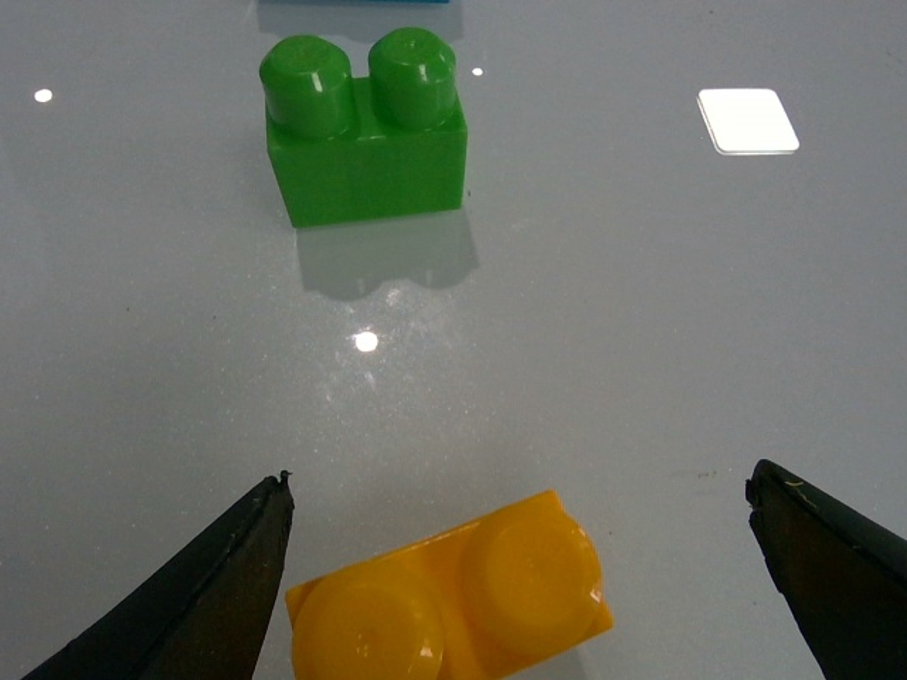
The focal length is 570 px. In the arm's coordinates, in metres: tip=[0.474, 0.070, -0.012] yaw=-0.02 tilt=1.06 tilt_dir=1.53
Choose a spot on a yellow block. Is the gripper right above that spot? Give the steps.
Yellow block: pixel (454, 597)
Going straight down, the gripper lands at: (488, 499)
Offset right in the picture ≈ -0.008 m
Offset up in the picture ≈ -0.019 m
Picture right, in the arm's axes = (cos(yaw), sin(yaw)) = (cos(-0.02), sin(-0.02)) = (1.000, -0.020)
Picture up, in the arm's axes = (-sin(yaw), cos(yaw)) = (0.020, 1.000)
Move = offset right · picture right + offset up · picture up = -0.008 · (1.000, -0.020) + (-0.019) · (0.020, 1.000) = (-0.008, -0.019) m
Goal = tip + move = (0.474, 0.070) + (-0.008, -0.019) = (0.466, 0.051) m
Length of the move = √((-0.008)² + (-0.019)²) = 0.021 m
Lined up (within 0.02 m)? 0.021 ≥ 0.02, so no
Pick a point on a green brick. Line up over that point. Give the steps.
Green brick: pixel (364, 126)
Going straight down, the gripper lands at: (488, 499)
Offset right in the picture ≈ -0.037 m
Offset up in the picture ≈ 0.115 m
Picture right, in the arm's axes = (cos(yaw), sin(yaw)) = (cos(-0.02), sin(-0.02)) = (1.000, -0.020)
Picture up, in the arm's axes = (-sin(yaw), cos(yaw)) = (0.020, 1.000)
Move = offset right · picture right + offset up · picture up = -0.037 · (1.000, -0.020) + 0.115 · (0.020, 1.000) = (-0.035, 0.116) m
Goal = tip + move = (0.474, 0.070) + (-0.035, 0.116) = (0.439, 0.186) m
Length of the move = √((-0.035)² + 0.116²) = 0.121 m
Already lined up (within 0.02 m)? 0.121 ≥ 0.02, so no
